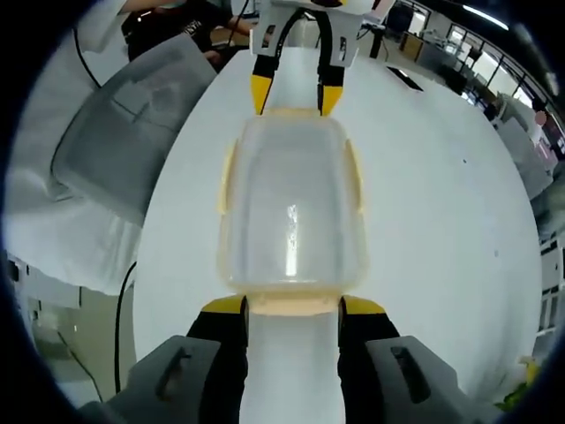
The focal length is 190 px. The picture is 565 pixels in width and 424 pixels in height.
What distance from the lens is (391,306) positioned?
0.554 ft

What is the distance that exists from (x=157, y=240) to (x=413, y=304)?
1.068ft

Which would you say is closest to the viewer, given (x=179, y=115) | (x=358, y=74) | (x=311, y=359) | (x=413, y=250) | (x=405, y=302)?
(x=311, y=359)

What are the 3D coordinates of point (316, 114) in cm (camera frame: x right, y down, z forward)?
(2.9, -10.9, 18.1)

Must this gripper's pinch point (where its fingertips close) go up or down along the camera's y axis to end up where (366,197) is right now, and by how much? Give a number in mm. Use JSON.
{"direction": "up", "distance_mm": 78}

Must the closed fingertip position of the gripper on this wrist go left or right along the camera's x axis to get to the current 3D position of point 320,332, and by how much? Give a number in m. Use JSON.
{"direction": "right", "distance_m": 0.020}

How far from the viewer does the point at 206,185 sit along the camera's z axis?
8.90 inches

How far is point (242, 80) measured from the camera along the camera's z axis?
33.8 cm

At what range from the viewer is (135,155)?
0.708ft

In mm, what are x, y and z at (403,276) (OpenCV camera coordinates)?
(134, 72, 181)

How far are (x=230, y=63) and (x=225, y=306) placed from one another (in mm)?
606

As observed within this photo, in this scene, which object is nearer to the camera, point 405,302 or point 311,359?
point 311,359

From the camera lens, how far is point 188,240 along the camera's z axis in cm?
19.7

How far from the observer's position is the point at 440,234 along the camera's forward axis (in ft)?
0.660

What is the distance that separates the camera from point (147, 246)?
0.192 meters

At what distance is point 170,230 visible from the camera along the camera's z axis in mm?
201

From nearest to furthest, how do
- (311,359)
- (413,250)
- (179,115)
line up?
(311,359), (413,250), (179,115)

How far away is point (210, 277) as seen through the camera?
181 millimetres

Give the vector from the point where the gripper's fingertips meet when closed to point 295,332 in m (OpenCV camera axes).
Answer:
(-0.006, 0.062, 0.033)

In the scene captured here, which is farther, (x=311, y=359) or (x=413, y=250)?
(x=413, y=250)

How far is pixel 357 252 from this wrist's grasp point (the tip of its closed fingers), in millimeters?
92

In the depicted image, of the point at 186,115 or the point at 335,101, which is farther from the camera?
the point at 186,115

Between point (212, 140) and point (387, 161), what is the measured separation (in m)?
0.270

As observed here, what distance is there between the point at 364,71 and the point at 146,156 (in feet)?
1.846

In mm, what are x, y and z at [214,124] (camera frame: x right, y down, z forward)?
(-126, -153, 273)

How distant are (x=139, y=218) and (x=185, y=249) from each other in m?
0.098

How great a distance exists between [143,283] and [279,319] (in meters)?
0.177
